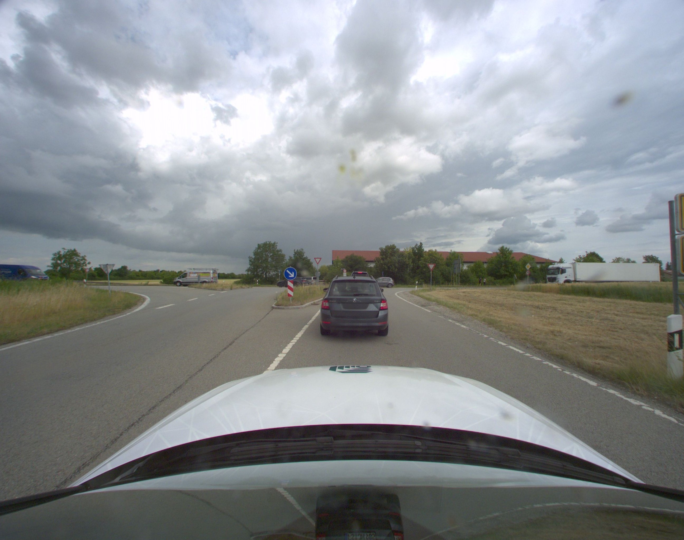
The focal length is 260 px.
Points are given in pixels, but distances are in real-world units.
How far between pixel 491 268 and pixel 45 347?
61.5 metres

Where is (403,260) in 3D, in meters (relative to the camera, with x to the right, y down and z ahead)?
(10.88, -1.56, 49.52)

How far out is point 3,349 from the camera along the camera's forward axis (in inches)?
214

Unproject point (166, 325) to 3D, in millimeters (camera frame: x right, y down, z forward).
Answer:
(-5432, 1688, 7708)

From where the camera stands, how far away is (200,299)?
50.8 feet

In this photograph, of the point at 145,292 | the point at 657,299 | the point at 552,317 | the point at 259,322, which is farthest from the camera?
the point at 145,292

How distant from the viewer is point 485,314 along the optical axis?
10.4 metres

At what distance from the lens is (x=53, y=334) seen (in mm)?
6767

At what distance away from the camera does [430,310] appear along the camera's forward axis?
11.1 metres

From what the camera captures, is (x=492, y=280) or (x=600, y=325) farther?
(x=492, y=280)

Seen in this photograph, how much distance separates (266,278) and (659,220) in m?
50.1

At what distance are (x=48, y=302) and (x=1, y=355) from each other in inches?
305

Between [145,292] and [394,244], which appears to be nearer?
[145,292]

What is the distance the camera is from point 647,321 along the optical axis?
29.2ft

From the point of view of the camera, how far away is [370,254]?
2938 inches

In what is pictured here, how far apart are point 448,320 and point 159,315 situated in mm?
10609

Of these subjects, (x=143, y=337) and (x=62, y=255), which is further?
(x=62, y=255)

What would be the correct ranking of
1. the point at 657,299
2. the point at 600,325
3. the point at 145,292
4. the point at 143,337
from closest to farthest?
1. the point at 143,337
2. the point at 600,325
3. the point at 657,299
4. the point at 145,292

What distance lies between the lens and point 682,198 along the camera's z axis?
3.98m

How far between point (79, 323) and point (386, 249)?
4605cm

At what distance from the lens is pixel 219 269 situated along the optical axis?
125 feet

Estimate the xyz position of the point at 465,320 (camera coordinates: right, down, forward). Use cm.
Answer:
(405, 176, 874)

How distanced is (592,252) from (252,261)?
76861 mm
